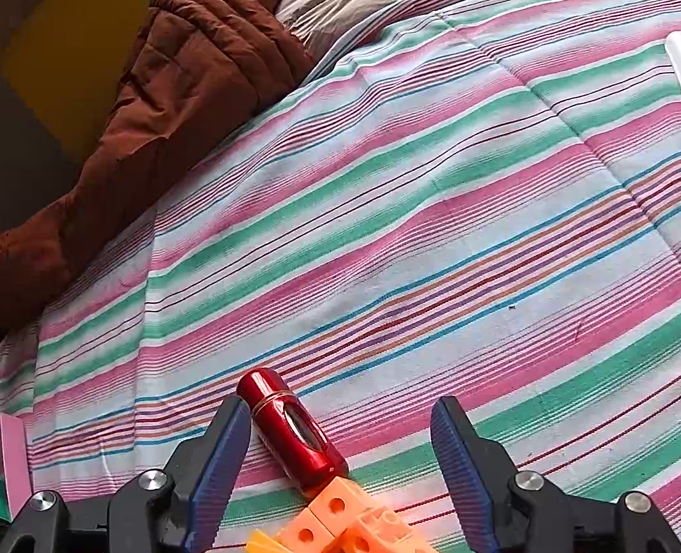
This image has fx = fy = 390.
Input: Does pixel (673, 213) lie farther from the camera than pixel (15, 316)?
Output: no
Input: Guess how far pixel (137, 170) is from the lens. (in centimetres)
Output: Depth: 33.1 centimeters.
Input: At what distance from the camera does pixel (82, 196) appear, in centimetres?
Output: Its depth is about 33.0 centimeters.
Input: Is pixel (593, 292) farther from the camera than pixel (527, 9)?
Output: no
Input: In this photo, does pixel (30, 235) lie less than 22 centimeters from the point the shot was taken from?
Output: no
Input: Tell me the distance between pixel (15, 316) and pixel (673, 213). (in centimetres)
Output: That's roughly 64.2 centimeters.
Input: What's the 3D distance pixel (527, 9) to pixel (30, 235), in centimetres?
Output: 57.0 centimeters
